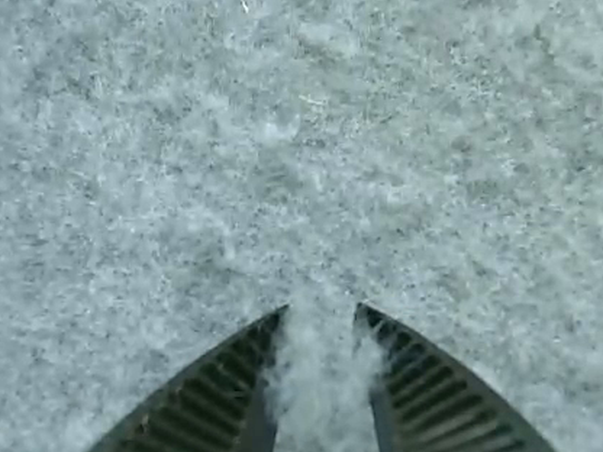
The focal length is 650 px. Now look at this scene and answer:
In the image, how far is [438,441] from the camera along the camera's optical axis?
0.092 m

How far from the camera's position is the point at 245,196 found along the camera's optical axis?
0.139 meters

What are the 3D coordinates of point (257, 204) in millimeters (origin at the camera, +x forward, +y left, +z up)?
(138, 9, 4)

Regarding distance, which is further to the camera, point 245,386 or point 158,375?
point 158,375

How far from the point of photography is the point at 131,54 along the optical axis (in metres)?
0.145

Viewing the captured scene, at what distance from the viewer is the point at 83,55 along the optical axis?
0.147 metres

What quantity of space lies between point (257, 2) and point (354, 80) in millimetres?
27

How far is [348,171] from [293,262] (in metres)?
0.022

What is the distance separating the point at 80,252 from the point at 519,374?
0.095 m

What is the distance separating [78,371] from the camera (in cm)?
14.2

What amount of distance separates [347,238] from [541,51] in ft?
0.180

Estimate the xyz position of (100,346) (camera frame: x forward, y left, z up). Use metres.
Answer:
(0.141, 0.042, -0.026)

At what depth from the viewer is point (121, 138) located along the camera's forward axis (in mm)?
144

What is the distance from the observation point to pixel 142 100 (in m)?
0.144

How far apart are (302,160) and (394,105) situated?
0.88 inches

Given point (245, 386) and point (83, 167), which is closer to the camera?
point (245, 386)

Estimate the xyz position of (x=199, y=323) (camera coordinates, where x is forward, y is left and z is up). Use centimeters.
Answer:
(13.8, 2.1, -2.1)

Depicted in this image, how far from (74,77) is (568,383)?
0.400 feet

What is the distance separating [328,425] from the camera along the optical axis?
13.3 centimetres

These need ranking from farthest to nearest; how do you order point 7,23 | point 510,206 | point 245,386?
1. point 7,23
2. point 510,206
3. point 245,386

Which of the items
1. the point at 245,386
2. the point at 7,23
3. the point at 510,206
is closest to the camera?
the point at 245,386

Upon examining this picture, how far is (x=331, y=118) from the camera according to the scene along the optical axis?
0.137 meters
